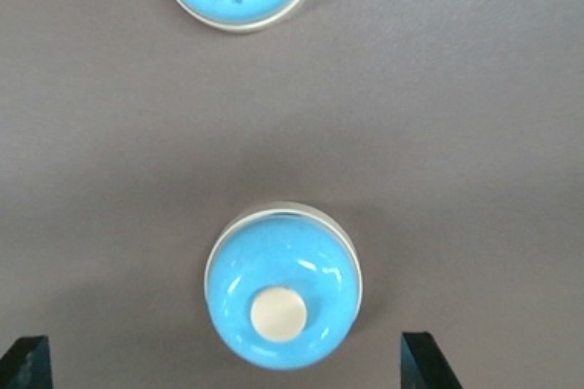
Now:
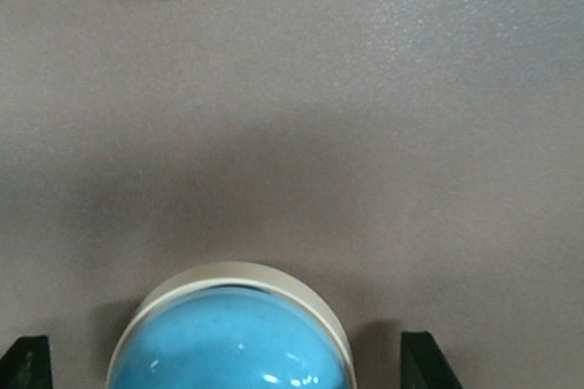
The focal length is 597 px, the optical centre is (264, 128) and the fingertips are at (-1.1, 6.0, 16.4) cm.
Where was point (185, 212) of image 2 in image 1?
[248, 171]
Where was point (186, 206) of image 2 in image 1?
[249, 167]
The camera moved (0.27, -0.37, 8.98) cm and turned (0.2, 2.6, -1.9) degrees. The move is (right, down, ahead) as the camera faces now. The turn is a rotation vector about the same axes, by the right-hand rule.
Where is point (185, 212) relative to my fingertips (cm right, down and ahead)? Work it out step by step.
In image 1: (248, 171)
Lens distortion: small
Corrected for the turn = (248, 171) rotated by (-0.2, -2.6, 1.9) degrees = (219, 172)
Shift in y = 172 - 212 = -40 px
Pixels from centre = 172 - 128 = 44 px
Depth = (focal length × move down - pixels from centre × move ahead) / shift = (597 × (-0.37) - 44 × 8.98) / (-40) = (-220.89 - 395.12) / (-40) = -616.01 / (-40) = 15.4 cm
Right of the camera = (x - centre x) × depth / focal length = (185 - 264) × 15.4 / 597 = -2.0 cm
Down from the camera = (y - centre y) × depth / focal length = (212 - 128) × 15.4 / 597 = 2.2 cm
From the fingertips = (right, down, depth) - fingertips = (-2.0, 2.2, 15.4) - (-1.1, 6.0, 16.4) = (-0.9, -3.8, -1.0) cm
Would the fingertips close on that exact spot? no
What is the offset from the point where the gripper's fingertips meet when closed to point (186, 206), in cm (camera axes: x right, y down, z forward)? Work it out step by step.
In image 1: (249, 167)
Lens distortion: small
Corrected for the turn = (249, 167) rotated by (-0.2, -2.6, 1.9) degrees = (221, 168)
Shift in y = 168 - 206 = -38 px
Pixels from centre = 168 - 128 = 40 px
Depth = (focal length × move down - pixels from centre × move ahead) / shift = (597 × (-0.37) - 40 × 8.98) / (-38) = (-220.89 - 359.2) / (-38) = -580.09 / (-38) = 15.3 cm
Right of the camera = (x - centre x) × depth / focal length = (186 - 264) × 15.3 / 597 = -2.0 cm
Down from the camera = (y - centre y) × depth / focal length = (206 - 128) × 15.3 / 597 = 2.0 cm
From the fingertips = (right, down, depth) - fingertips = (-2.0, 2.0, 15.3) - (-1.1, 6.0, 16.4) = (-0.9, -4.0, -1.1) cm
Would the fingertips close on that exact spot? no
